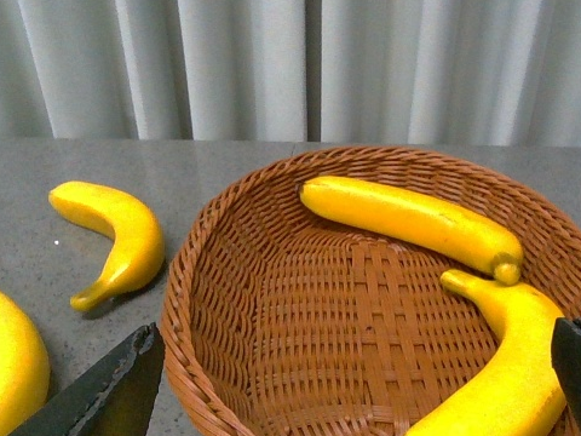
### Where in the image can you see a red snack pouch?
Not found

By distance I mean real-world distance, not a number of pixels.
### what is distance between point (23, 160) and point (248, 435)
548 millimetres

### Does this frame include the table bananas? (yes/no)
Yes

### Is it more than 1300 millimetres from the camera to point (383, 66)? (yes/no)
No

